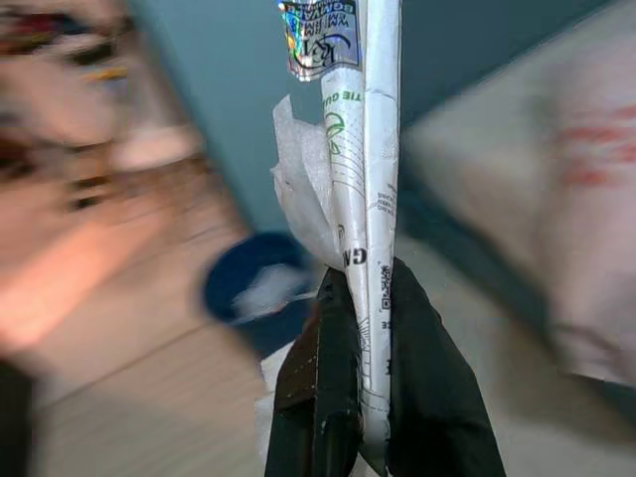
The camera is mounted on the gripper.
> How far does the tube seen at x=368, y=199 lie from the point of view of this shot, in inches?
The depth is 3.4 inches.
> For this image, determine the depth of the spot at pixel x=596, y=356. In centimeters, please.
Its depth is about 44.8 centimeters.
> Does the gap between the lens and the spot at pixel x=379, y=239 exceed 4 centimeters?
Yes
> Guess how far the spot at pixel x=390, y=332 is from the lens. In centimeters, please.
Estimated at 7.4 centimeters.
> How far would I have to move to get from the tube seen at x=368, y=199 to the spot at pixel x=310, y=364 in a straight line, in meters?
Best guess: 0.036 meters.
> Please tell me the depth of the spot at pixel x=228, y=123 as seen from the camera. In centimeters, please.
Roughly 94.3 centimeters from the viewpoint.
